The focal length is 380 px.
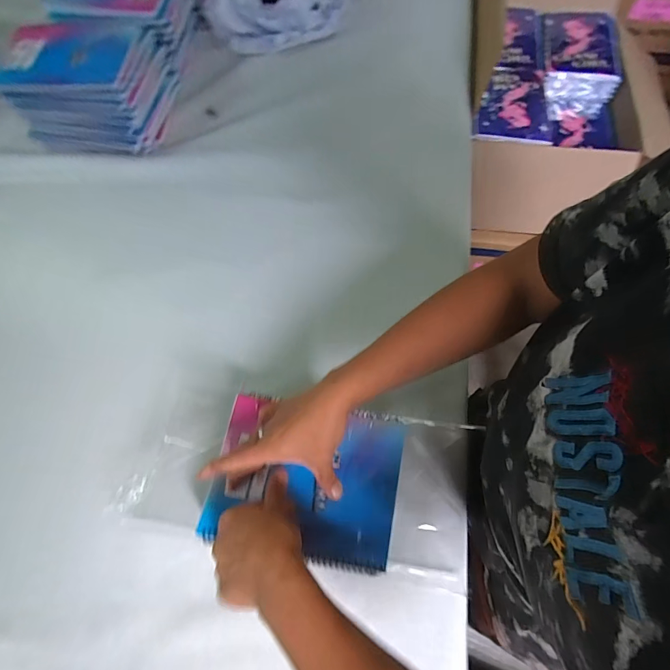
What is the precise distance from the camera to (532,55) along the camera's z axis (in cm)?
75.1

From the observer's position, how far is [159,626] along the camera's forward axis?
0.430 meters

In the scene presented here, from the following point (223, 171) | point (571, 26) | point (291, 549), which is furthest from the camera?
point (571, 26)

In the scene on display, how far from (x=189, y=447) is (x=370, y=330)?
27.3 cm

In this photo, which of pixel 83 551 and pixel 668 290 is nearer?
pixel 668 290

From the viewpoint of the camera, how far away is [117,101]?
24.04 inches

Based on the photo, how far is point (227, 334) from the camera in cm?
55.8

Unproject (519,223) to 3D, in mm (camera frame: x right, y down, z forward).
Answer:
(403, -238, 771)

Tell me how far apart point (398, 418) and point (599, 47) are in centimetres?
92.3

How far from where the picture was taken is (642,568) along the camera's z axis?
0.164 metres

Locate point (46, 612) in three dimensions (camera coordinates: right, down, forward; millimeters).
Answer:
(-310, 304, 448)

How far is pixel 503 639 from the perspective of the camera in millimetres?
418

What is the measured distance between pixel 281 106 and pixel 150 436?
60.2cm

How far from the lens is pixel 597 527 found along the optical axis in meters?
0.193

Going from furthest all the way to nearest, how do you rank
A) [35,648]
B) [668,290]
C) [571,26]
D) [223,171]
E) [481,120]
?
1. [571,26]
2. [481,120]
3. [223,171]
4. [35,648]
5. [668,290]

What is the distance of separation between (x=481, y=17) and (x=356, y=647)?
1.201 meters

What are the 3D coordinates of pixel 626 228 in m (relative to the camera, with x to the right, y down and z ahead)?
(0.183, -0.066, 0.216)

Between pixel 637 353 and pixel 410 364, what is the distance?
0.181m

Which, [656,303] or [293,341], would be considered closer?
[656,303]

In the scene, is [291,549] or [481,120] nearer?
[291,549]

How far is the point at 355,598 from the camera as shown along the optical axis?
0.412 metres

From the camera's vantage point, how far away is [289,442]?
366 mm

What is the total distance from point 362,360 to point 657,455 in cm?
23.3
